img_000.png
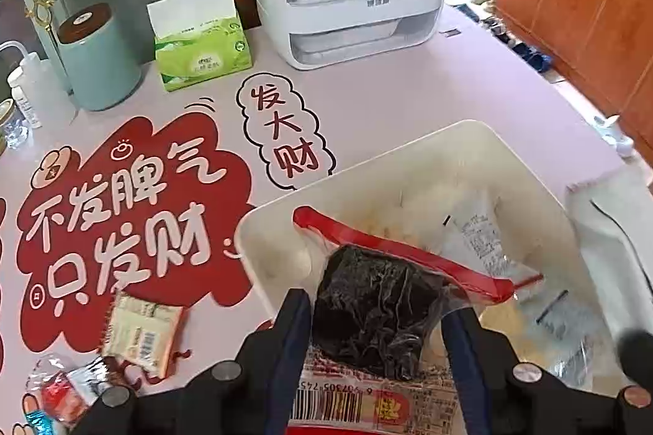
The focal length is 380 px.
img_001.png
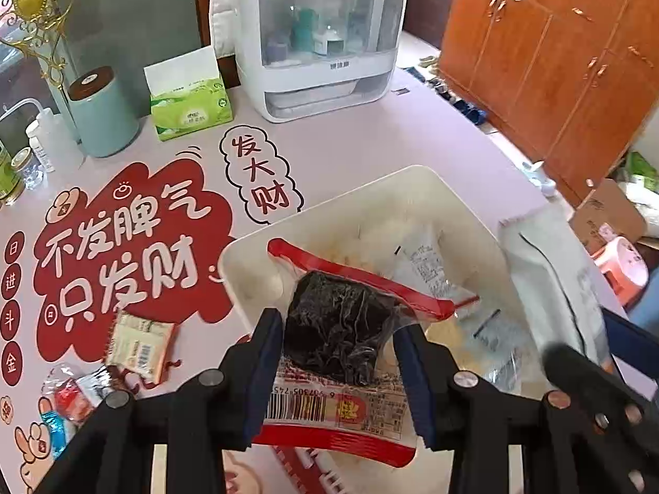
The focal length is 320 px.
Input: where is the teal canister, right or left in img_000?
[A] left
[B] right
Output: [A] left
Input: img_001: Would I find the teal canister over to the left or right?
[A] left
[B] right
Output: [A] left
